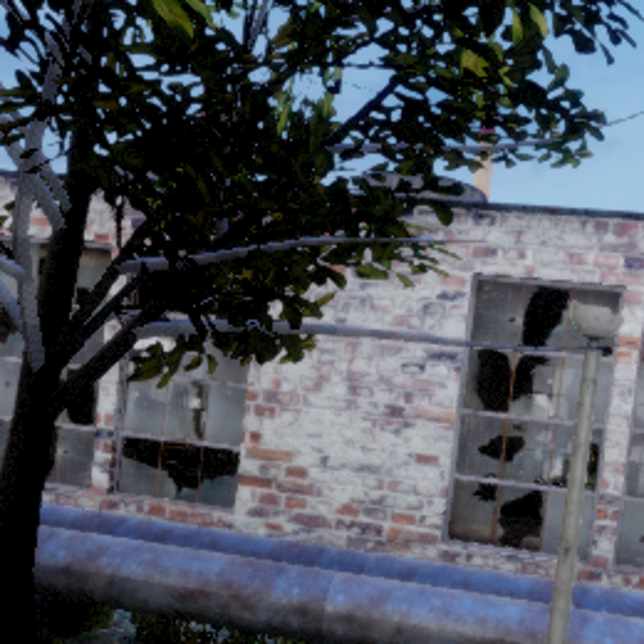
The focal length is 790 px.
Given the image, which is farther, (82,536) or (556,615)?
(82,536)

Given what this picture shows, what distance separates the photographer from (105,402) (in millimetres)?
10459

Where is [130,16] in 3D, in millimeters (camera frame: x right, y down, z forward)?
(-1382, -2226, 6763)

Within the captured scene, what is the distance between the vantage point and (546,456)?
97.5ft

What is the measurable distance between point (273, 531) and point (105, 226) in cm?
437

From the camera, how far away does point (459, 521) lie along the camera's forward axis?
17639 mm

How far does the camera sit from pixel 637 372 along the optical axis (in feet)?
28.0

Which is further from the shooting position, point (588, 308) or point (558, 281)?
point (558, 281)

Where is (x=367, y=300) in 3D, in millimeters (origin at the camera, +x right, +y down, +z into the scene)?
(587, -187, 9535)

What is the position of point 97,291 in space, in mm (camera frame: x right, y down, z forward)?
(-1257, -129, 4903)

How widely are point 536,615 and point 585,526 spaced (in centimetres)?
411

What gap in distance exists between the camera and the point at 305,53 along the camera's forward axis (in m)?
3.58

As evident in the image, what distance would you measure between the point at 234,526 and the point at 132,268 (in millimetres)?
5682

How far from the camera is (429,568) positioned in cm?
675

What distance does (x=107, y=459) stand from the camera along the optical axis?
408 inches

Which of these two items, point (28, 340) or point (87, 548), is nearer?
point (28, 340)

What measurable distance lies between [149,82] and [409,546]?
685 cm

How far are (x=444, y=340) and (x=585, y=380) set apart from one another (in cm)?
88

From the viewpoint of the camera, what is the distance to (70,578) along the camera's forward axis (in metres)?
6.51

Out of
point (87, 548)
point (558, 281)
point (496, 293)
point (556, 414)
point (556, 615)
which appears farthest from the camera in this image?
point (556, 414)

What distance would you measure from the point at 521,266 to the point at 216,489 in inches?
235

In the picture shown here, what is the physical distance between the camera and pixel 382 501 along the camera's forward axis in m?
9.16

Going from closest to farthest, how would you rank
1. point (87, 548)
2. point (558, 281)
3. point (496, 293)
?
point (87, 548) < point (558, 281) < point (496, 293)
